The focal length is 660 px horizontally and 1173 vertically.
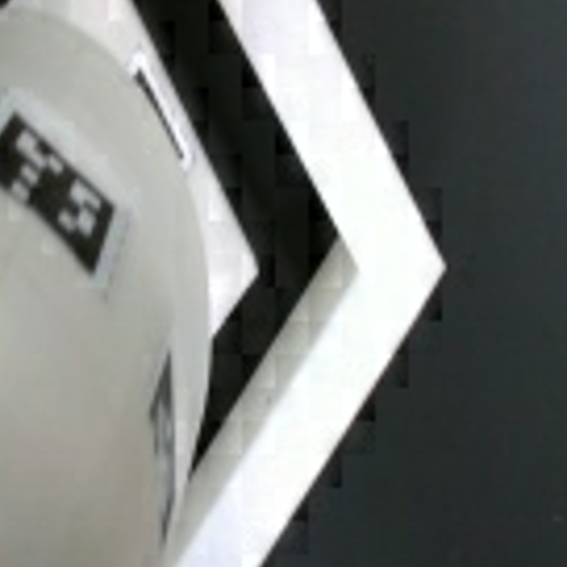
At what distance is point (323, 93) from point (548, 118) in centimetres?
9.2

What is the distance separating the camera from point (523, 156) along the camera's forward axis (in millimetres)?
241

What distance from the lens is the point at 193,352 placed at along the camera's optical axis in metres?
0.143

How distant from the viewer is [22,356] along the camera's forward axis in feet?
0.274

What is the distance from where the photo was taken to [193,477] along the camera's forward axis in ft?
0.768

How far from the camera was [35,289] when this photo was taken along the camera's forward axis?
0.299ft

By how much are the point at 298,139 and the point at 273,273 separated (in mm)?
40

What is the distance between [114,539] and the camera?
89mm

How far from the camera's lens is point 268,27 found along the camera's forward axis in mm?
195

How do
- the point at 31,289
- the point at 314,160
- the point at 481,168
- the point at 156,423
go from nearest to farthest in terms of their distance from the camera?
the point at 31,289
the point at 156,423
the point at 314,160
the point at 481,168

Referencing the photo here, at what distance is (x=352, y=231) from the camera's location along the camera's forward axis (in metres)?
0.210

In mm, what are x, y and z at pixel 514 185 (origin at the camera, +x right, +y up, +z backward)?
(84, 20, -242)

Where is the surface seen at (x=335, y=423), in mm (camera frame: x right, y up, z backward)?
(17, -26, -219)

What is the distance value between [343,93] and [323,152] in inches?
0.46

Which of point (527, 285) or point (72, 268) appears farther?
point (527, 285)

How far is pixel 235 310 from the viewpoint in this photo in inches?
9.27

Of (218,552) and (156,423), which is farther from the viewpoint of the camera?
(218,552)

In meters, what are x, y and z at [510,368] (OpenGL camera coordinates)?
(0.087, -0.019, -0.253)

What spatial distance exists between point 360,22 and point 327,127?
3.6 centimetres

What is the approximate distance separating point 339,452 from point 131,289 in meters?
0.150

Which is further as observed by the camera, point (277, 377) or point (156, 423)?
point (277, 377)

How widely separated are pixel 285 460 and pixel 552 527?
12.1cm

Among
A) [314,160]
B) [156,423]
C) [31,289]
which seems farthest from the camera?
[314,160]
